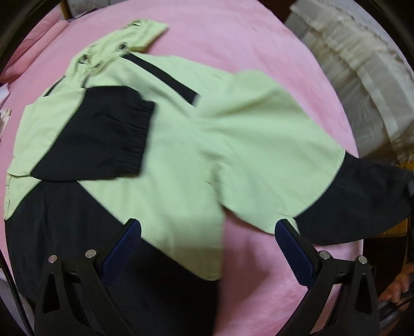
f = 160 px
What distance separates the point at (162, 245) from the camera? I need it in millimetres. Approx. 170 mm
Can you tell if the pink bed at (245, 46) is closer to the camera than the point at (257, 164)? No
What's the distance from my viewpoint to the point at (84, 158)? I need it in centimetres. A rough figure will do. Approx. 19 cm
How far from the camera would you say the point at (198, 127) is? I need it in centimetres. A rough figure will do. Approx. 21 cm
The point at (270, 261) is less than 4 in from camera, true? No
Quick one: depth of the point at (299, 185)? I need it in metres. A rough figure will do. Approx. 0.20 m
